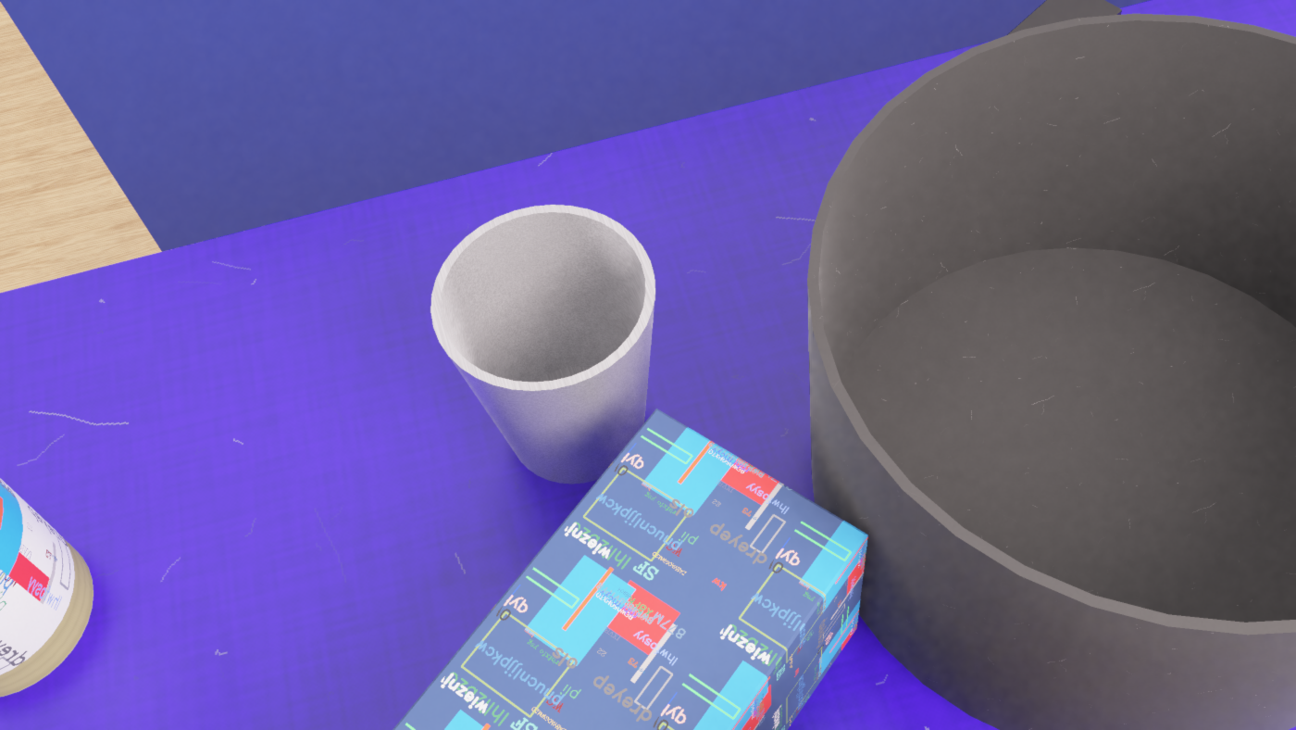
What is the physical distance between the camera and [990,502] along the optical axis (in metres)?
0.453

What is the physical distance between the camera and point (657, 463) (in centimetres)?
39.4

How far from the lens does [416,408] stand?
0.498 meters

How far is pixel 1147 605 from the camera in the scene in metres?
0.430

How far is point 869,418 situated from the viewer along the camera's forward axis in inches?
18.68

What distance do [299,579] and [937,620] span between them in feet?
0.717

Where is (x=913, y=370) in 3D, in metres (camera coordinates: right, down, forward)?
(0.095, 0.002, 0.483)

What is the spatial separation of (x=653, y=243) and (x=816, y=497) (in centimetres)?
13.4

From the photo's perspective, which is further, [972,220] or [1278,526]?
[972,220]

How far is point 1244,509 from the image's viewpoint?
0.444 metres

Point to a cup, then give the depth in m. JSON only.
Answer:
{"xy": [552, 327], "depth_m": 0.479}

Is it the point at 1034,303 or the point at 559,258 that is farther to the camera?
the point at 1034,303

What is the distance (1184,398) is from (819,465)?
0.143 m

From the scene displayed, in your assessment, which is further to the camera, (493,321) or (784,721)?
(493,321)

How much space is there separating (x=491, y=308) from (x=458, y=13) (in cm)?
47.6

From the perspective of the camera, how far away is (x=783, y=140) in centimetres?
55.1

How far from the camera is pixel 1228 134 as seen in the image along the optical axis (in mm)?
441

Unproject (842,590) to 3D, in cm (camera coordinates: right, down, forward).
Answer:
(5.6, 6.4, 38.6)
